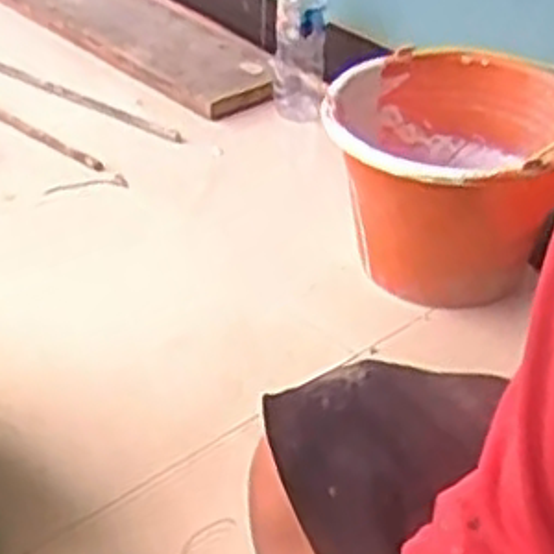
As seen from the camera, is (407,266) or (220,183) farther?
(220,183)

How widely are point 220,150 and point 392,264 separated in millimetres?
377

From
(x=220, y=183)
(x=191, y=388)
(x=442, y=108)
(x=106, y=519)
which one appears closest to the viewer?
(x=106, y=519)

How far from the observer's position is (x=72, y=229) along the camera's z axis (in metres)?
1.285

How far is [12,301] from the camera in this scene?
45.89 inches

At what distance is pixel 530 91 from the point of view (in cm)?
120.7

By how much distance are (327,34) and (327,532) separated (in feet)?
3.343

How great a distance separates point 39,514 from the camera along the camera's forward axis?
90.6cm

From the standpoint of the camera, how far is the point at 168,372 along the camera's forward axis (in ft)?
3.600

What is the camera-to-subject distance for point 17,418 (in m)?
1.030

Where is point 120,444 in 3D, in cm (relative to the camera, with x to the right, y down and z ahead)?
(-14.7, 15.8, 101.3)

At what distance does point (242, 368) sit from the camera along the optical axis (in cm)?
110.6

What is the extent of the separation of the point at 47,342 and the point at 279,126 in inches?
18.82

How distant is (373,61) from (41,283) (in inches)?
17.01

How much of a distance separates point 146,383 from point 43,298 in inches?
6.73

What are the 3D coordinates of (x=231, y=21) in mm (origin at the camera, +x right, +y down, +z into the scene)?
(-67, -382, 1653)

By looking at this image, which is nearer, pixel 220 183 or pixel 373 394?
pixel 373 394

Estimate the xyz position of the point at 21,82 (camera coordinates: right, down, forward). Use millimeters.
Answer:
(-341, -259, 1484)

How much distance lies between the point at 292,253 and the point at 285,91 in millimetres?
336

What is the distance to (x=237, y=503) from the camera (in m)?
0.909

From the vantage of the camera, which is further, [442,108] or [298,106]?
[298,106]

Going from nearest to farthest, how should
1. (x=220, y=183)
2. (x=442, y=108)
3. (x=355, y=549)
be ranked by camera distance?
(x=355, y=549)
(x=442, y=108)
(x=220, y=183)

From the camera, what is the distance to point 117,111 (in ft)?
4.803
